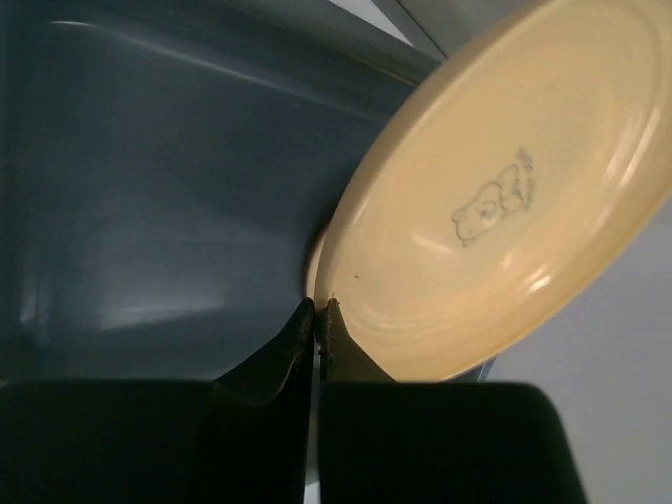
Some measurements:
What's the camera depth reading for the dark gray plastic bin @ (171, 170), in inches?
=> Seen from the camera, the dark gray plastic bin @ (171, 170) lies at a depth of 13.3 inches.
